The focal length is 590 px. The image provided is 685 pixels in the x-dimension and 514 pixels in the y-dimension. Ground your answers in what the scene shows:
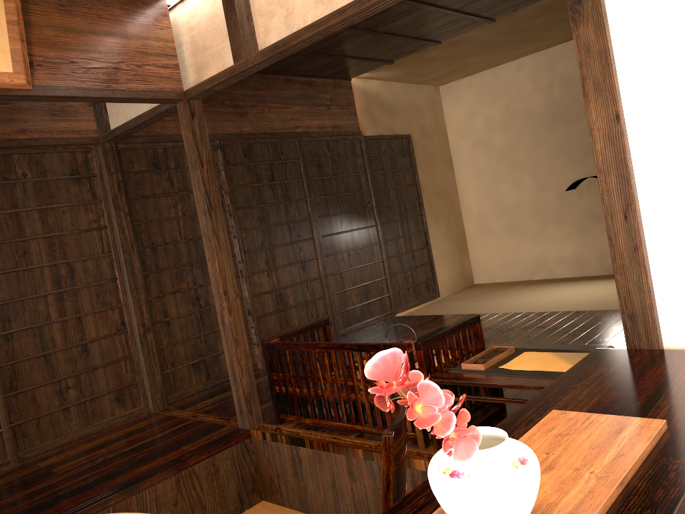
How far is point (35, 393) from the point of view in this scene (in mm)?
3864

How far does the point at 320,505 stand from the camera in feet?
10.5

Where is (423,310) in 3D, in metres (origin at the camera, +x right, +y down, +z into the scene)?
(0.91, 0.81, 6.73)

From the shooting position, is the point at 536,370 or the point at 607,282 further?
the point at 607,282

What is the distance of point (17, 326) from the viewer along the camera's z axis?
151 inches

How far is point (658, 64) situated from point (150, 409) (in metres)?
3.93

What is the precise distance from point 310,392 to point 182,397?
169 centimetres

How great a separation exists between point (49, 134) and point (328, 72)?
2.80 metres

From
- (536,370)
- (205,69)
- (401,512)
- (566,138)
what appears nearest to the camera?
(401,512)

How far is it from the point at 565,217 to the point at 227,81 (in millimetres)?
4887

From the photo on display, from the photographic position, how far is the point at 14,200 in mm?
3904

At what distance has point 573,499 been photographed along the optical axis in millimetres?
1083

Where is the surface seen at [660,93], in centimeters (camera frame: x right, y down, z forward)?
(99, -45, 184)

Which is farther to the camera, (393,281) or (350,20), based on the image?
(393,281)

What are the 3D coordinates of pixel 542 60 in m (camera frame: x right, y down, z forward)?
(2.30, -2.06, 6.81)

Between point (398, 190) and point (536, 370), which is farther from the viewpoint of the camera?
point (398, 190)

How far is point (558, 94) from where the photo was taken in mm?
6742

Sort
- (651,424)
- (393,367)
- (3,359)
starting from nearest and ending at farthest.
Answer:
(393,367)
(651,424)
(3,359)

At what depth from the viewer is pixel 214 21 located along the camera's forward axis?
3367mm

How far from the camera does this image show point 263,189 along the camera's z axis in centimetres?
537

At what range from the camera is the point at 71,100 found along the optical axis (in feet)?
10.1

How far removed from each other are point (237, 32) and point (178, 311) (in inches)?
94.4

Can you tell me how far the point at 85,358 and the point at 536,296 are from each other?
4.39 metres
